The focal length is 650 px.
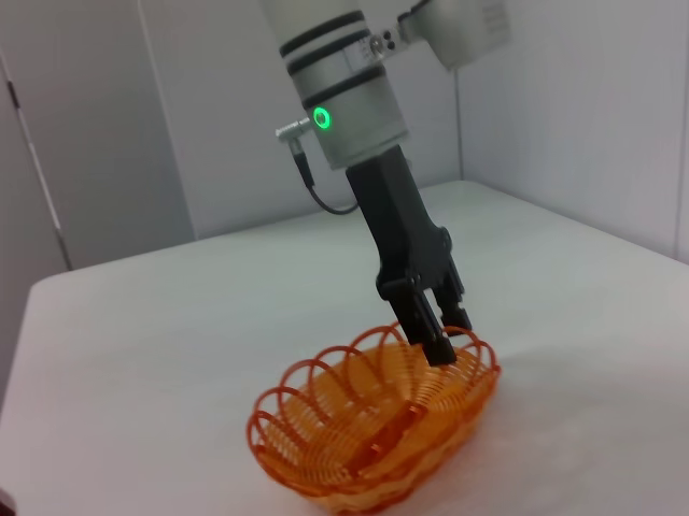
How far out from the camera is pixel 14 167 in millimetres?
1064

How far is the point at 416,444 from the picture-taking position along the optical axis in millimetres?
387

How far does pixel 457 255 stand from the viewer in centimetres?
68.2

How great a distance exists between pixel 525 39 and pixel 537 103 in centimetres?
7.2

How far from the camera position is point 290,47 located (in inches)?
13.63

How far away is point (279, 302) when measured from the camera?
24.95 inches

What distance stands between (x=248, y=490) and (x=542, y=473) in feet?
0.561

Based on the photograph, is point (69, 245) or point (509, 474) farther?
point (69, 245)

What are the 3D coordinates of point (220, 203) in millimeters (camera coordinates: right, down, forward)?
(-170, -72, 844)

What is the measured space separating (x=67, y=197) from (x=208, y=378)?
711 mm

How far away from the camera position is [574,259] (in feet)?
2.067

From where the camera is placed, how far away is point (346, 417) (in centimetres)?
42.9

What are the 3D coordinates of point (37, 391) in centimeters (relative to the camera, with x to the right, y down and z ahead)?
(-25.6, 10.8, 53.7)

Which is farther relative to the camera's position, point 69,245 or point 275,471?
point 69,245

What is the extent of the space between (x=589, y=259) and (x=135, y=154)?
2.558 ft

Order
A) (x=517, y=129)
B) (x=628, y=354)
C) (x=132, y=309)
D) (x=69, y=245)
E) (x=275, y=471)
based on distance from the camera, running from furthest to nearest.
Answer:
(x=69, y=245), (x=517, y=129), (x=132, y=309), (x=628, y=354), (x=275, y=471)

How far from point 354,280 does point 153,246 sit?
0.623 meters

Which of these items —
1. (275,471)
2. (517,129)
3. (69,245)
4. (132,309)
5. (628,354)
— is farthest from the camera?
(69,245)

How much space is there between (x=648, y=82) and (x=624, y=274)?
0.175m

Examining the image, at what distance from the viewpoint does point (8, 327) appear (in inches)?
45.13

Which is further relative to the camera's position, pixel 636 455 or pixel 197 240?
pixel 197 240

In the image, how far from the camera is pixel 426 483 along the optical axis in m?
0.376

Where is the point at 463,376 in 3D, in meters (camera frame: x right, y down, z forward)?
(0.074, 0.078, 0.431)
